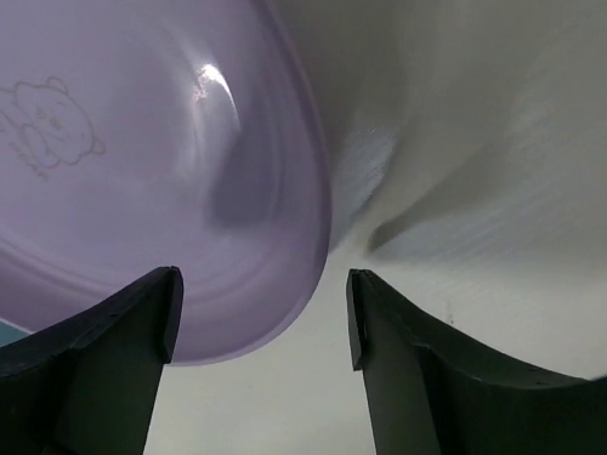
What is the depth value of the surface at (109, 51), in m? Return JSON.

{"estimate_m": 0.129}

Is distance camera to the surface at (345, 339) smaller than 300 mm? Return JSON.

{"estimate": true}

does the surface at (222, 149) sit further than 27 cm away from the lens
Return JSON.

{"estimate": false}

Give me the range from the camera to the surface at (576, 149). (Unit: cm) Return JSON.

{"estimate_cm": 11.8}

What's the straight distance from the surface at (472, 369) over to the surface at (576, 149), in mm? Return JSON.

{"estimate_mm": 71}

